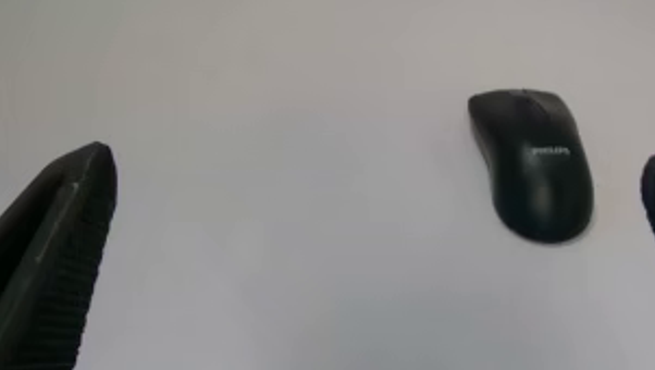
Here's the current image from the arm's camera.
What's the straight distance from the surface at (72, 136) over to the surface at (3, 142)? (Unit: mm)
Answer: 42
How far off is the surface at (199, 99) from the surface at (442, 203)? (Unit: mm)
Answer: 175
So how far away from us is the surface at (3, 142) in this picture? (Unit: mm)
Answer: 432
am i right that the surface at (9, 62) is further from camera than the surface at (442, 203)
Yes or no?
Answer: Yes.
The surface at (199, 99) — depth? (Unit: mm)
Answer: 463
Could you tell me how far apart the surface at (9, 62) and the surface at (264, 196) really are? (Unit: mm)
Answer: 226
